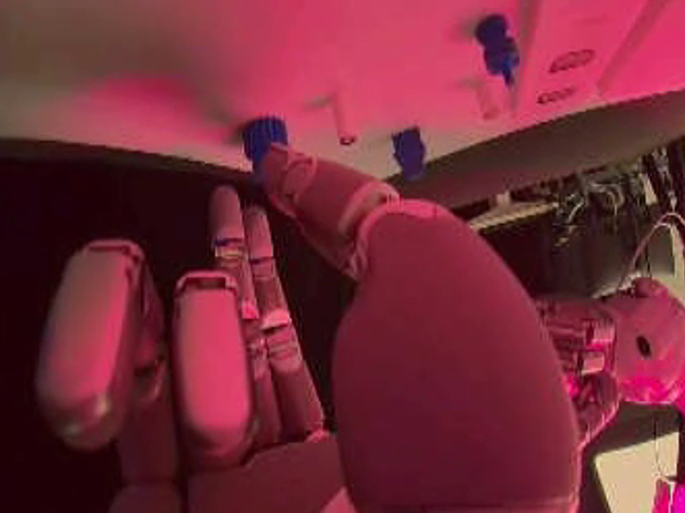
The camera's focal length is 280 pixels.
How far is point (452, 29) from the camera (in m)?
0.09
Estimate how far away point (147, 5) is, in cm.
5.1
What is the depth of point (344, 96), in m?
0.12
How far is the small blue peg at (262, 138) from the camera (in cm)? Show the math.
Actual span ≈ 2.0 cm
Edges: (247, 153), (281, 120)
Apparent span = sqrt((281 - 247)^2 + (153 - 120)^2) = 47 px
Distance = focal length * actual span / apparent span = 280 * 2.0 / 47 = 11.9 cm
